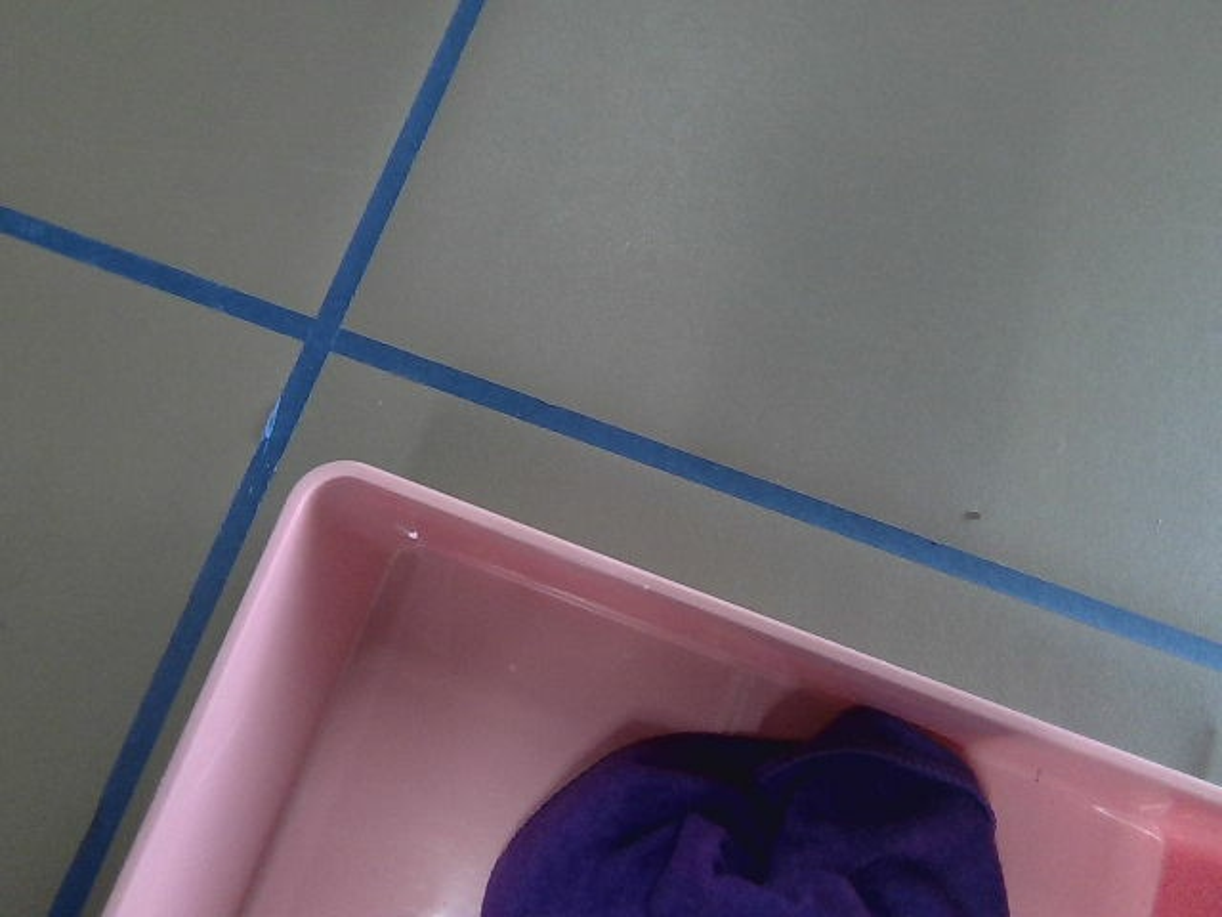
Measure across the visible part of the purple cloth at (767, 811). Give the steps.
Physical span ≈ 15.8 cm
Edges: (537, 811), (991, 811)
Span in the image = 991 − 537 = 454 px
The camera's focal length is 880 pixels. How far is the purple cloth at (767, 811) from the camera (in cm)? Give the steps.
Distance = focal length × physical span / span in the image = 880 × 15.8 / 454 = 30.6 cm
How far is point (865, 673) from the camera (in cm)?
23.6
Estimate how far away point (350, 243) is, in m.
0.350
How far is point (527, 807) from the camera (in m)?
0.313
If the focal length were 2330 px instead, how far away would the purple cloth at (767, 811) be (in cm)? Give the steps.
Distance = focal length × physical span / span in the image = 2330 × 15.8 / 454 = 81.1 cm
